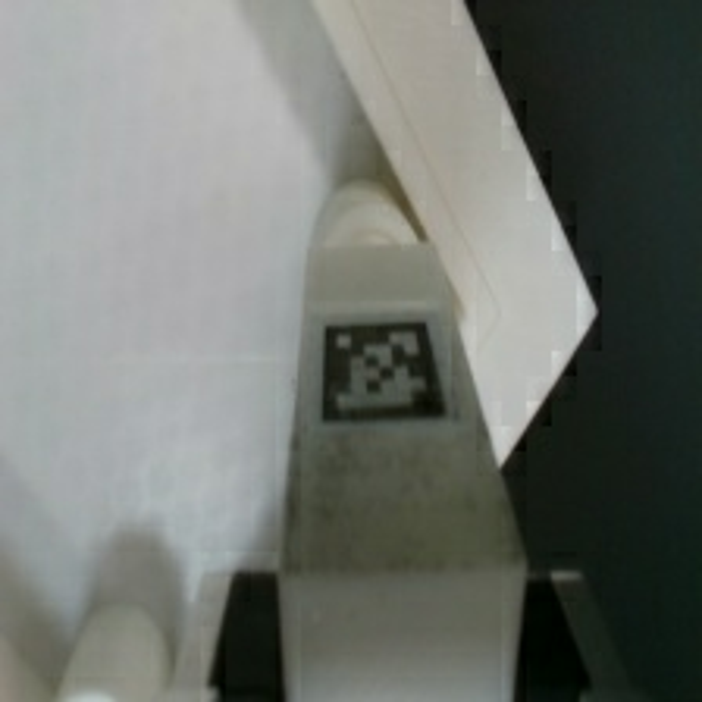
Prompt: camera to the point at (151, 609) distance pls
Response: 6.7 inches.

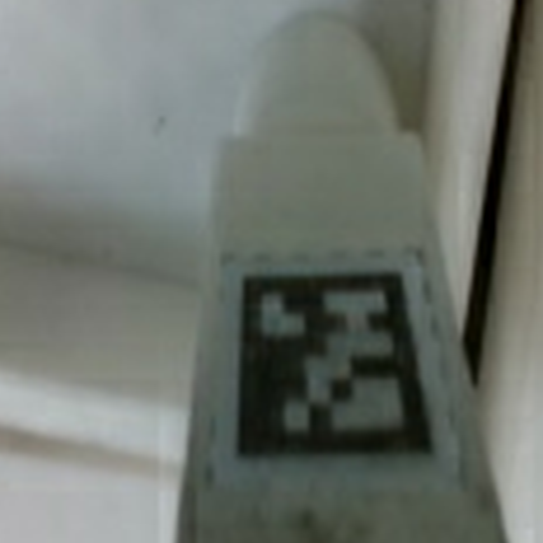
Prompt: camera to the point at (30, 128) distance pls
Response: 5.8 inches.

